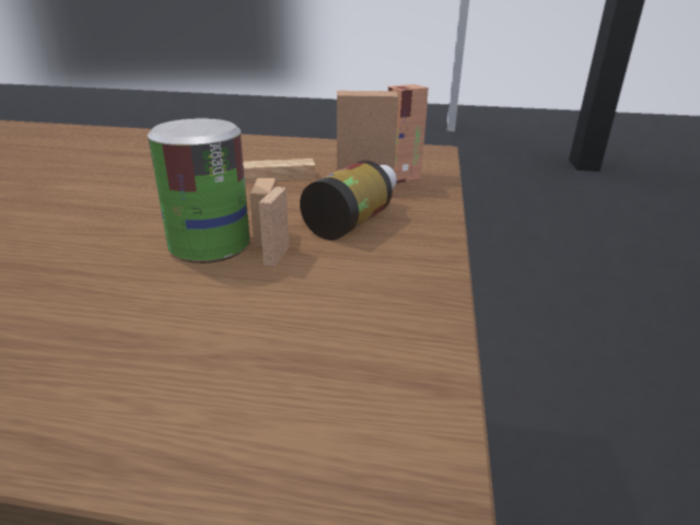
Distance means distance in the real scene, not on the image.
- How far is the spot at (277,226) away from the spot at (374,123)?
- 0.206 metres.
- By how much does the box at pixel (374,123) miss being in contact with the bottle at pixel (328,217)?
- 0.026 metres.
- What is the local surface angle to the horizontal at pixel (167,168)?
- 90 deg.
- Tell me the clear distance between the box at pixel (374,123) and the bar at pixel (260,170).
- 0.032 metres.
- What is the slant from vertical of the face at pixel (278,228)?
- 0 deg.
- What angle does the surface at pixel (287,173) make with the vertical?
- 0 deg.
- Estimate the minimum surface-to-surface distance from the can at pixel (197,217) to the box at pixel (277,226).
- 0.025 metres.
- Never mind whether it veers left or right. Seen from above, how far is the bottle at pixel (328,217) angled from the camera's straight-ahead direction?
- 32 deg.
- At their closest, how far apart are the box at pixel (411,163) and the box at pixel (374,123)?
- 0.005 metres.
